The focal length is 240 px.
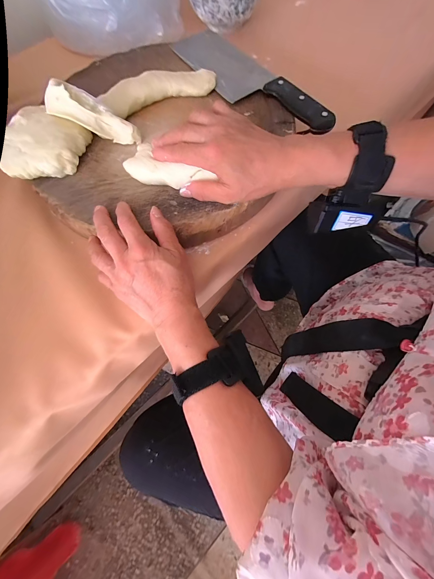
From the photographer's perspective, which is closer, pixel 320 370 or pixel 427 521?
pixel 427 521

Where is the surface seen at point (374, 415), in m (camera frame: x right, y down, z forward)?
(0.110, 0.088, 0.171)

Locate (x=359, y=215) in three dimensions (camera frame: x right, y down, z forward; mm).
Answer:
(160, -82, 272)

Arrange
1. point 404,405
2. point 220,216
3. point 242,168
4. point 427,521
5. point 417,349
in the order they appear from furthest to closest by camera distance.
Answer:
point 220,216
point 242,168
point 417,349
point 404,405
point 427,521

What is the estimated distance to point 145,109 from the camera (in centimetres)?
33.8

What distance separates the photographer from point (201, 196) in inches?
10.51

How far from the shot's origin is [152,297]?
0.783ft

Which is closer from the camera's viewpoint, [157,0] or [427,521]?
[427,521]

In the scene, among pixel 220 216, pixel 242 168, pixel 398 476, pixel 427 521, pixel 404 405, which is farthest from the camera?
pixel 220 216

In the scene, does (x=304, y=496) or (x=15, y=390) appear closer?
(x=304, y=496)

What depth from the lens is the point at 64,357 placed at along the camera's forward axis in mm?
257

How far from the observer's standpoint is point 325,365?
0.834 ft

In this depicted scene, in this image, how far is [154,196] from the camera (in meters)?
0.284

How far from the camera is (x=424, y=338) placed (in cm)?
18.0

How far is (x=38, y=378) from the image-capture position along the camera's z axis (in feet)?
0.832

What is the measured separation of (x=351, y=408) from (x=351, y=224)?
7.69 inches

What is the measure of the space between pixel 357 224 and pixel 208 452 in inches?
10.95

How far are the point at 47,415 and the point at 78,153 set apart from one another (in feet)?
0.970

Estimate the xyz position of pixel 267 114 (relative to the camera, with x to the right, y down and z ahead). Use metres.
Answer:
(0.068, -0.234, 0.326)

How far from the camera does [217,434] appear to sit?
191 millimetres

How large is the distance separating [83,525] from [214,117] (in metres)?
1.149

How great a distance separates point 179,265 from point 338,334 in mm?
182

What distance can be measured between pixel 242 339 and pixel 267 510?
0.154 m
